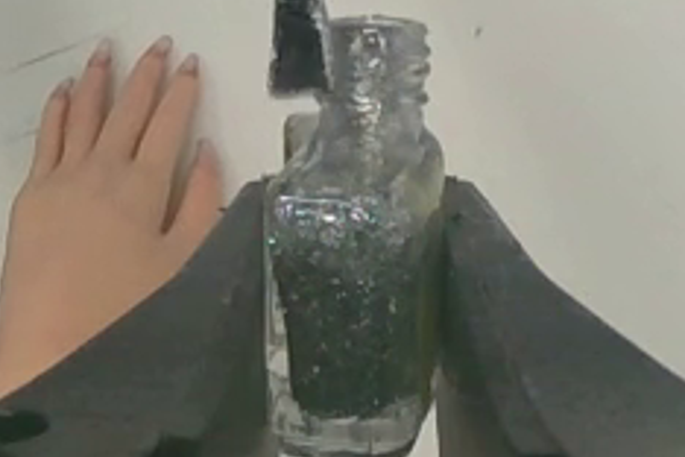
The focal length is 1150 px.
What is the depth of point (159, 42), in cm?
58.9
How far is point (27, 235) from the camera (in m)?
0.50
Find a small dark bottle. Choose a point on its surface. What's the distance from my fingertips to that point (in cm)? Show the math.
Where the fingertips would meet: at (362, 207), depth ≈ 14.9 cm
Small dark bottle: at (352, 206), depth ≈ 11.6 cm
Forward = object depth - fingertip depth = 11.6 - 14.9 = -3.3 cm
Right of the fingertips ≈ -0.1 cm
Down from the fingertips ≈ -0.4 cm
Straight-line distance = √(forward² + right² + down²) = √((-3.3)² + (-0.1)² + (-0.4)²) = 3.3 cm
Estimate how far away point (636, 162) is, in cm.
57.0
